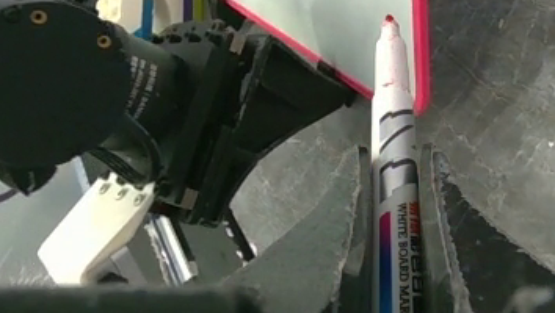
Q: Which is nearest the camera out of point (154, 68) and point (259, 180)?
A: Point (154, 68) is nearer.
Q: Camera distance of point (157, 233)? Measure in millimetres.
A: The depth is 569 mm.
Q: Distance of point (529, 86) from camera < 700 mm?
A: yes
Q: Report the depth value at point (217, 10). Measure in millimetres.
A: Roughly 572 mm from the viewpoint.
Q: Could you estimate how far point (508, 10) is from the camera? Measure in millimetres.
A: Somewhere near 364 mm.
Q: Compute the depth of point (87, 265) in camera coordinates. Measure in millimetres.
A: Looks like 347 mm.
